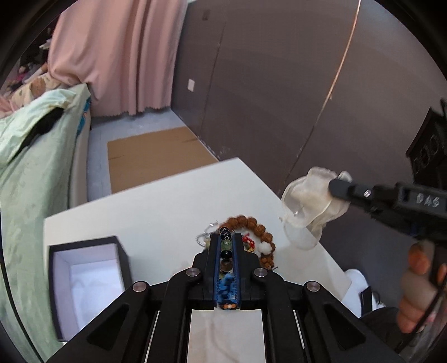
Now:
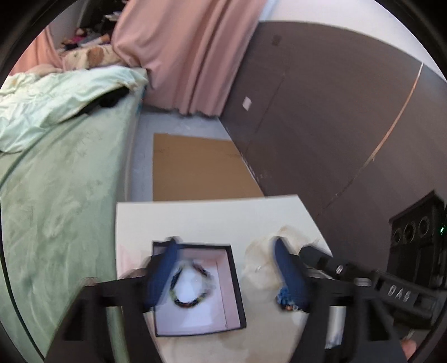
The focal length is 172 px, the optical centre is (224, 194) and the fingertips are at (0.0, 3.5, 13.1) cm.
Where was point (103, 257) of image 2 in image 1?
[39, 275]
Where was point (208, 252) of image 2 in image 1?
[99, 248]
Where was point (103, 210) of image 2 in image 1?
[36, 229]
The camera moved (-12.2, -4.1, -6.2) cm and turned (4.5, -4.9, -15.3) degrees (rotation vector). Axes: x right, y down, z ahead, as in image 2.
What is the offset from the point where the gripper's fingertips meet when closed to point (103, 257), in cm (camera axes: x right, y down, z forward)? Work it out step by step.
In image 1: (39, 275)
Lens distortion: too large to triangulate
Depth ≈ 20.1 cm
Right of the camera ≈ -18.4 cm
Down from the camera ≈ 9.7 cm
Offset = (right, down, depth) - fingertips = (-18.4, 9.7, 20.1) - (0.0, 3.5, 13.1) = (-18.4, 6.2, 7.0) cm
Is that point where the fingertips would close? no
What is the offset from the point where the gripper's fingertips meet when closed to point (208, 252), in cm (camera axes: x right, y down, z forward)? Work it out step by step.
In image 1: (99, 248)
Lens distortion: too large to triangulate
Depth ≈ 22.6 cm
Right of the camera ≈ -2.2 cm
Down from the camera ≈ 7.9 cm
Offset = (right, down, depth) - fingertips = (-2.2, 7.9, 22.6) - (0.0, 3.5, 13.1) = (-2.2, 4.4, 9.5) cm
Is that point where the fingertips would close? no
